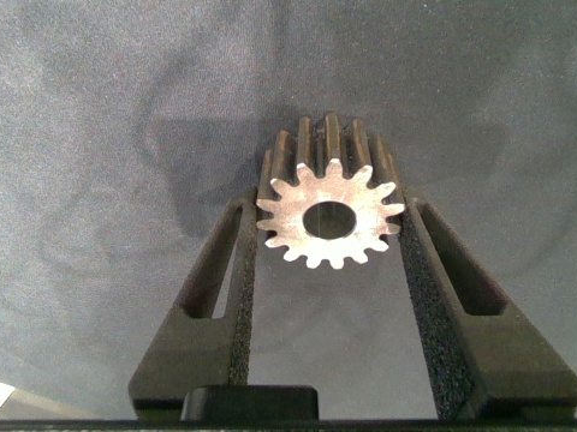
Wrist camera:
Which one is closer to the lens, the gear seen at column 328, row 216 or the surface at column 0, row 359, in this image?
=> the gear seen at column 328, row 216
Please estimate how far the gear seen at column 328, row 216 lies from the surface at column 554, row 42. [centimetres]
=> 7.7 cm
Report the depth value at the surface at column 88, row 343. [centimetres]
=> 22.0 cm
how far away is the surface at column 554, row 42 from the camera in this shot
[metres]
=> 0.103 m
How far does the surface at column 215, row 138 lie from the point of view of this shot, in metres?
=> 0.127 m
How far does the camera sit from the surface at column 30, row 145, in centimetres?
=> 13.3 cm
